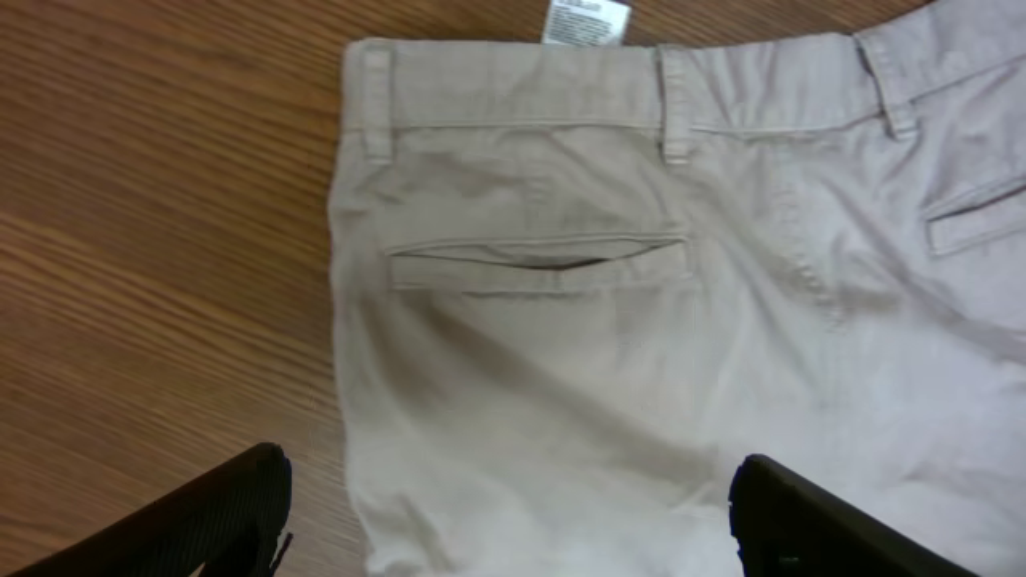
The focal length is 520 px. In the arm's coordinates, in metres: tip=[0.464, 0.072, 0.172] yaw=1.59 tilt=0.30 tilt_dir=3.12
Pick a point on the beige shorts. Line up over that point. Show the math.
Beige shorts: pixel (678, 258)
Spot straight below the gripper: (507, 300)
Gap right in the picture ≈ 0.087 m
Gap up in the picture ≈ 0.023 m
Picture right, in the arm's axes = (cos(yaw), sin(yaw)) = (cos(1.59), sin(1.59)) = (-0.019, 1.000)
Picture up, in the arm's axes = (-sin(yaw), cos(yaw)) = (-1.000, -0.019)
Move = gap right * picture right + gap up * picture up = 0.087 * (-0.019, 1.000) + 0.023 * (-1.000, -0.019) = (-0.025, 0.087) m
New position = tip + move = (0.464, 0.072) + (-0.025, 0.087) = (0.439, 0.159) m
Distance to move = sqrt((-0.025)^2 + 0.087^2) = 0.091 m
Lined up to begin with (within 0.02 m)? 0.091 >= 0.02, so no
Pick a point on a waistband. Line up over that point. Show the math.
Waistband: pixel (807, 82)
Spot straight below the gripper: (507, 300)
Gap right in the picture ≈ 0.144 m
Gap up in the picture ≈ 0.110 m
Picture right, in the arm's axes = (cos(yaw), sin(yaw)) = (cos(1.59), sin(1.59)) = (-0.019, 1.000)
Picture up, in the arm's axes = (-sin(yaw), cos(yaw)) = (-1.000, -0.019)
Move = gap right * picture right + gap up * picture up = 0.144 * (-0.019, 1.000) + 0.110 * (-1.000, -0.019) = (-0.113, 0.142) m
New position = tip + move = (0.464, 0.072) + (-0.113, 0.142) = (0.351, 0.214) m
Distance to move = sqrt((-0.113)^2 + 0.142^2) = 0.181 m
Lined up to begin with (within 0.02 m)? 0.181 >= 0.02, so no
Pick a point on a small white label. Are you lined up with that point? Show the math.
Small white label: pixel (585, 23)
Spot straight below the gripper: (507, 300)
Gap right in the picture ≈ 0.036 m
Gap up in the picture ≈ 0.135 m
Picture right, in the arm's axes = (cos(yaw), sin(yaw)) = (cos(1.59), sin(1.59)) = (-0.019, 1.000)
Picture up, in the arm's axes = (-sin(yaw), cos(yaw)) = (-1.000, -0.019)
Move = gap right * picture right + gap up * picture up = 0.036 * (-0.019, 1.000) + 0.135 * (-1.000, -0.019) = (-0.136, 0.033) m
New position = tip + move = (0.464, 0.072) + (-0.136, 0.033) = (0.328, 0.105) m
Distance to move = sqrt((-0.136)^2 + 0.033^2) = 0.140 m
Lined up (within 0.02 m)? 0.140 >= 0.02, so no
